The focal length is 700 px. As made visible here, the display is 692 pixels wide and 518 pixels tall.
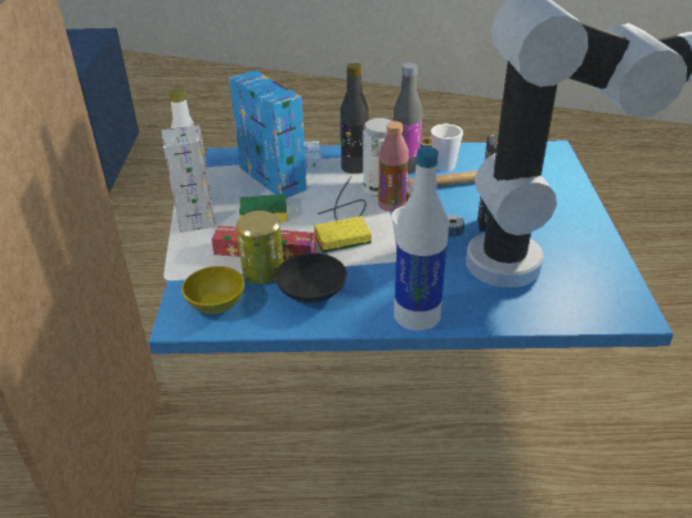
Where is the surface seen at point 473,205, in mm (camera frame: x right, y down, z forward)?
(257, -109, 1411)

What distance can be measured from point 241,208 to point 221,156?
28.0 cm

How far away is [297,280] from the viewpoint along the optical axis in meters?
1.22

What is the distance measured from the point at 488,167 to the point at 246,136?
54.2cm

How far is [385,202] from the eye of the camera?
4.552ft

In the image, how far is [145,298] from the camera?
2502 mm

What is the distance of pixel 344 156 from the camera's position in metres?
1.50

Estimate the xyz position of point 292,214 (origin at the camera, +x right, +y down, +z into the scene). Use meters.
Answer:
(-0.106, -0.090, 1.395)

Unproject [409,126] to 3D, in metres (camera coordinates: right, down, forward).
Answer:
(0.131, -0.272, 1.443)

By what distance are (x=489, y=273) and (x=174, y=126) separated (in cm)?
65.5

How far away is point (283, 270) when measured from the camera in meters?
1.21

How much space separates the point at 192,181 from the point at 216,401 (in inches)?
39.76

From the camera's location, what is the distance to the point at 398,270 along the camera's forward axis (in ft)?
3.54

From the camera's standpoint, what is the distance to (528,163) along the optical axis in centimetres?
108.4

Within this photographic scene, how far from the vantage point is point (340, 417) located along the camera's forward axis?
206.1cm

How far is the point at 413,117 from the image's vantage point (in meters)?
1.43

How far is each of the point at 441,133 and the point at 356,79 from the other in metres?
0.23

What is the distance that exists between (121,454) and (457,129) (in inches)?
45.26
